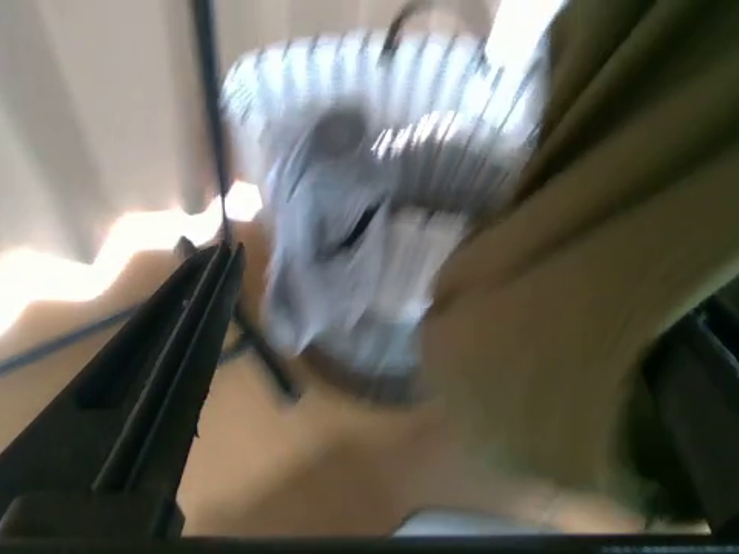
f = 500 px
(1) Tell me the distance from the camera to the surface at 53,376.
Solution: 79.6 cm.
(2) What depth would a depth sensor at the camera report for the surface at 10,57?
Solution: 59.7 cm or so.
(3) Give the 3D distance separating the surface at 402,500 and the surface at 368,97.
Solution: 59.1 cm or so.
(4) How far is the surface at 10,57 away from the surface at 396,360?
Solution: About 59.5 cm.
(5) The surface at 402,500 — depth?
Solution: 75.3 cm.
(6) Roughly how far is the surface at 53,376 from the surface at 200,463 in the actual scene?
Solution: Estimated: 27.7 cm.
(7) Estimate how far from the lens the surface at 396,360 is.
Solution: Depth: 69.1 cm.
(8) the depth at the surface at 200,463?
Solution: 74.9 cm or so.
